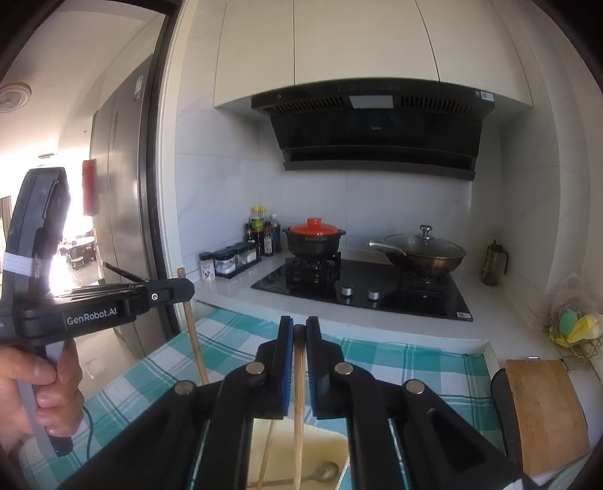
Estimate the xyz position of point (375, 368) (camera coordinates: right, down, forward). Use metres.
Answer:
(0.186, 0.255, 0.489)

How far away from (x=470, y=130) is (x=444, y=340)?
0.759 meters

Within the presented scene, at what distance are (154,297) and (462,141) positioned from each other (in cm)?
101.7

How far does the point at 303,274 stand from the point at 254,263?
0.926ft

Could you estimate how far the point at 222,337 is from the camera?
0.612m

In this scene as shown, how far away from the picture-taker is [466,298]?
662 mm

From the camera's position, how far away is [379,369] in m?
0.484

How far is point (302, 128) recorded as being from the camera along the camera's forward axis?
2.846 ft

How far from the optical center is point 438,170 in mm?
780

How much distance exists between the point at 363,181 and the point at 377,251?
1.118 ft

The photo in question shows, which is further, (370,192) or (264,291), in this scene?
(370,192)

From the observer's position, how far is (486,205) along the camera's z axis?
0.779m

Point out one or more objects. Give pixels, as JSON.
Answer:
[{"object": "wooden cutting board", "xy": [543, 411]}]

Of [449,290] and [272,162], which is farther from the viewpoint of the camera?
[272,162]

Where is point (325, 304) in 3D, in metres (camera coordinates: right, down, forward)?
(0.082, 0.132, 0.696)

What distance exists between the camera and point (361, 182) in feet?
3.323

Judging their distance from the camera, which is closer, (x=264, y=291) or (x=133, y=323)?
(x=264, y=291)

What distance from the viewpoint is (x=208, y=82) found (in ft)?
2.336
